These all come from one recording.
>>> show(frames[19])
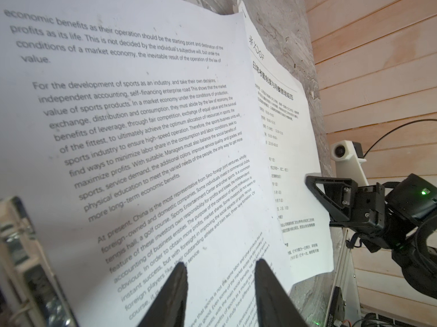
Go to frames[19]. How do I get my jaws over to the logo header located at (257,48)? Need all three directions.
Head 51 millimeters to the right, 99 millimeters up and 219 millimeters forward.
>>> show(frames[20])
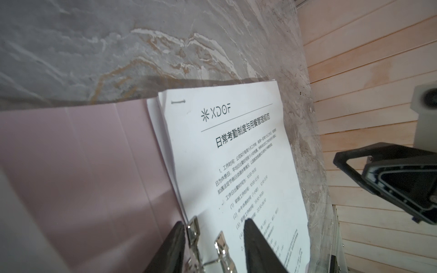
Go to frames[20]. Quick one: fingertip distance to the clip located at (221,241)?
The gap is 37 millimeters.
